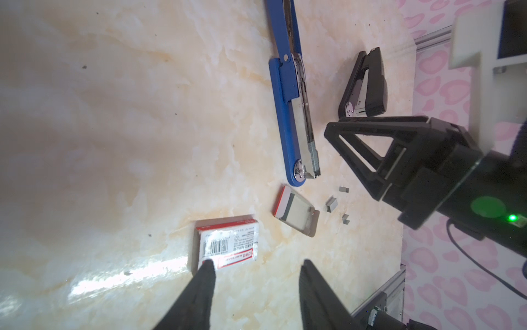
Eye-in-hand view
I need to move sideways to line up with the white-and-red box sleeve near <228, 245>, and the move is 1 inch to the left.
The grey box tray near <297, 212> sits 7 inches from the gripper's fingertips.
